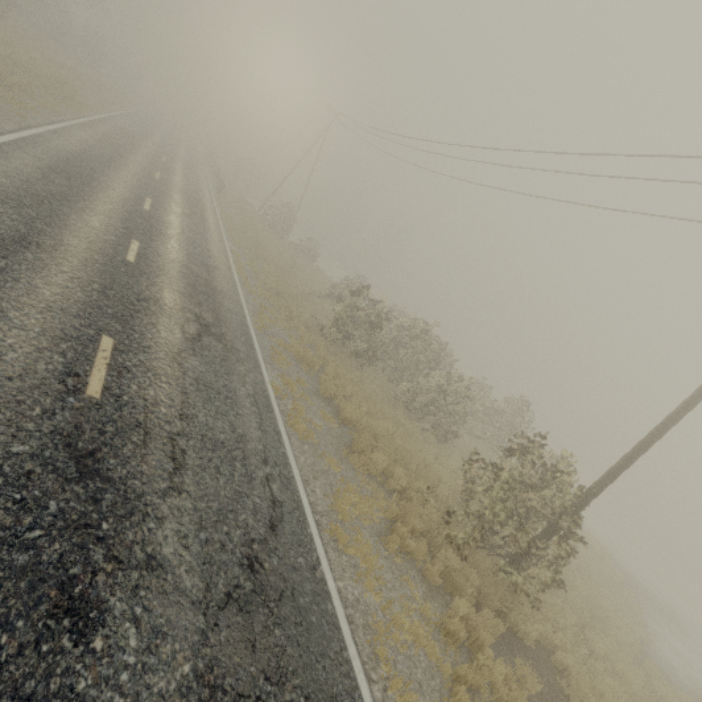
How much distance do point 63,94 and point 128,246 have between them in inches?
703

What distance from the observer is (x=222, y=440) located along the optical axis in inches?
283

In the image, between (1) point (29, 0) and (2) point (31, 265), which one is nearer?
(2) point (31, 265)

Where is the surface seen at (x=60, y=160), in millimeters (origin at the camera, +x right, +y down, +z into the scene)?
(-8850, -5801, 13807)

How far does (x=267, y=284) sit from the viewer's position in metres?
19.5

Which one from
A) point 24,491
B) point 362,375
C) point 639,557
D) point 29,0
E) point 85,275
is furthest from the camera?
point 639,557

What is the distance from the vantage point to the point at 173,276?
39.2ft

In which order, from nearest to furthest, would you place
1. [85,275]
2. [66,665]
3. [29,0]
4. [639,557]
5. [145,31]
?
1. [66,665]
2. [85,275]
3. [29,0]
4. [639,557]
5. [145,31]

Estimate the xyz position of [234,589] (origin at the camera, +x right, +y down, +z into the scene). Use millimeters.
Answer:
(-1336, 2767, 4892)

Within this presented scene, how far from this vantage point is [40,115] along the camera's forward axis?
17548 millimetres

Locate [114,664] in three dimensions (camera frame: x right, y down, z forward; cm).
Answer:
(-194, 259, 352)

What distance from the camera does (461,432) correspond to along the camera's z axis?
22275 mm

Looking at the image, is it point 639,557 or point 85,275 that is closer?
point 85,275

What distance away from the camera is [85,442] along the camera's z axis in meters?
5.23

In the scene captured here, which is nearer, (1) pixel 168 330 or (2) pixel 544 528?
(1) pixel 168 330

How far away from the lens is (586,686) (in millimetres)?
8294

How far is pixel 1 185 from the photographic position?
9681 millimetres

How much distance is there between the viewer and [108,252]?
10.3 meters

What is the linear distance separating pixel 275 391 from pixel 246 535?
198 inches
